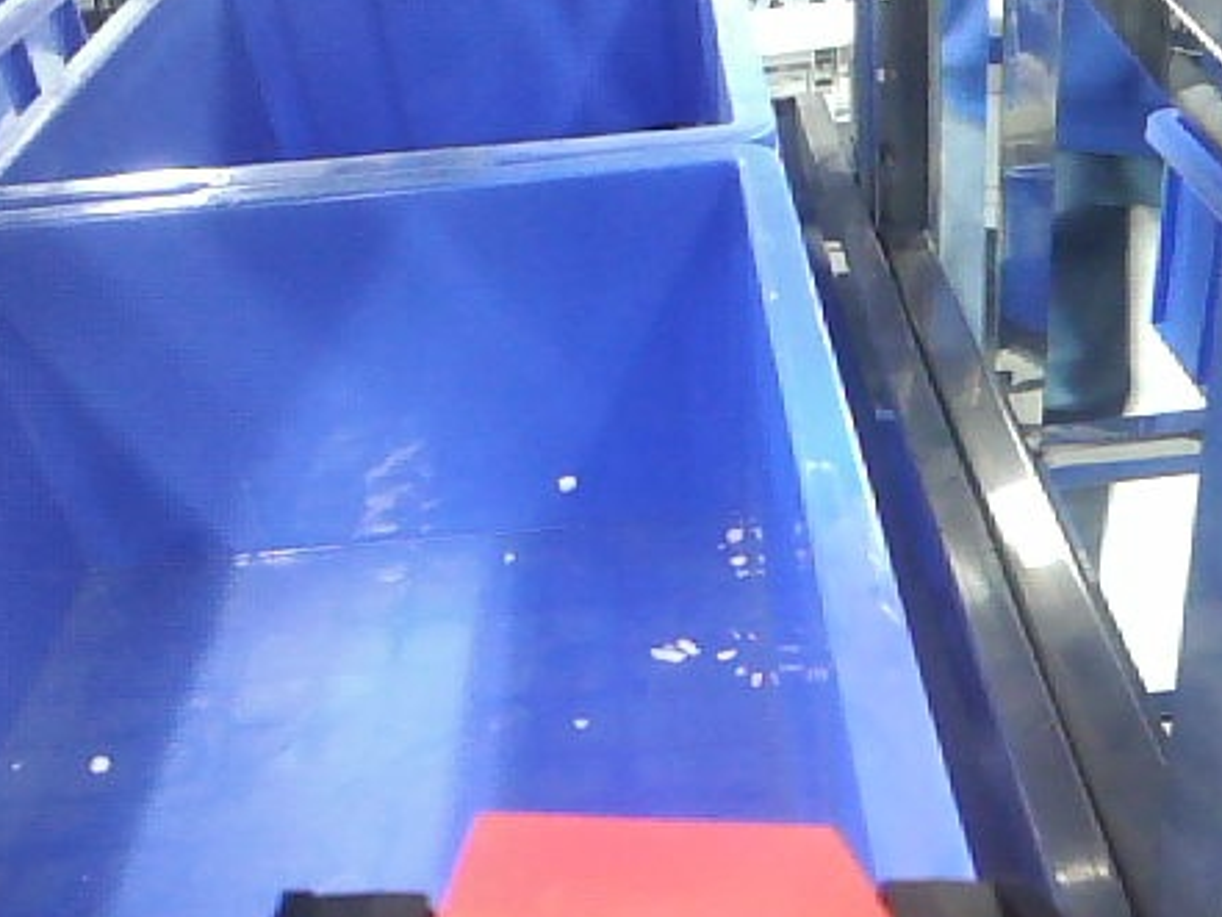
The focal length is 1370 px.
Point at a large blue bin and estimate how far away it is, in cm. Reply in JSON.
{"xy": [203, 84], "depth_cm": 83.8}
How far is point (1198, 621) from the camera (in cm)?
33.4
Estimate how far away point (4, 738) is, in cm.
54.7
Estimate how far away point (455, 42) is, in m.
0.979
